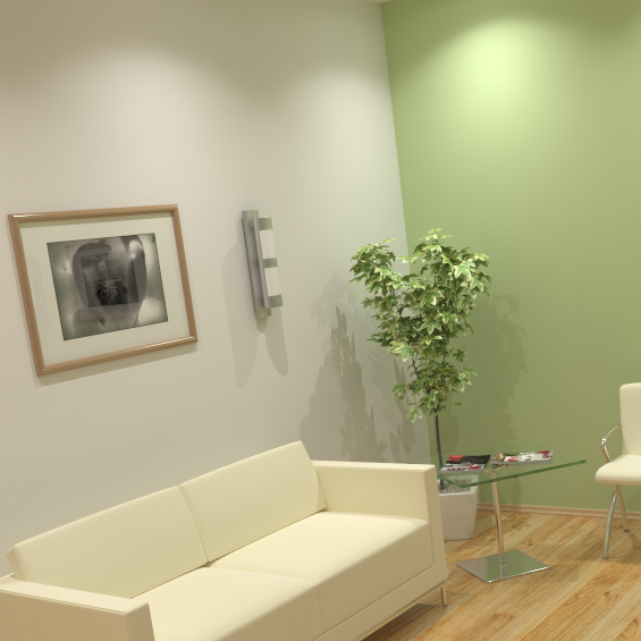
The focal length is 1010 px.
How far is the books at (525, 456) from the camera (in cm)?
548.8
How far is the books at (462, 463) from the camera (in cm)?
550.9
